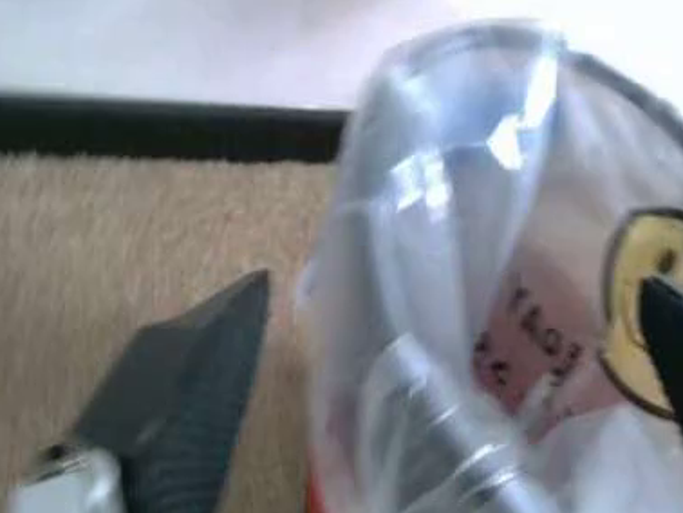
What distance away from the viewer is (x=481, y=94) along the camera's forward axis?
1.081 ft

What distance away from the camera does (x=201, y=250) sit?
52.8cm

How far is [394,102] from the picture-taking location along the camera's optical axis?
301 mm

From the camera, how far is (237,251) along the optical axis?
53.8 cm

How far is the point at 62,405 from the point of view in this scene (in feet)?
1.451

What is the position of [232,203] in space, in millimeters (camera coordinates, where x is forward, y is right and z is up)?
(556, -98, 35)

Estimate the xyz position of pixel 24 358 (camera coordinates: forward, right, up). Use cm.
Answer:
(45.0, -22.8, -5.7)

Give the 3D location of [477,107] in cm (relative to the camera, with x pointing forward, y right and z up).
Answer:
(32.9, 7.8, 6.3)

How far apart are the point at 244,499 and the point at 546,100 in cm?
29.7

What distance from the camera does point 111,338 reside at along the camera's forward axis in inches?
18.62

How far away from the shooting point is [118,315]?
0.482m

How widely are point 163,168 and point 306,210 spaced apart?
13.0cm

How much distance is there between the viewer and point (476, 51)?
1.065ft

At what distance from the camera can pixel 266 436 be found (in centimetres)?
46.4
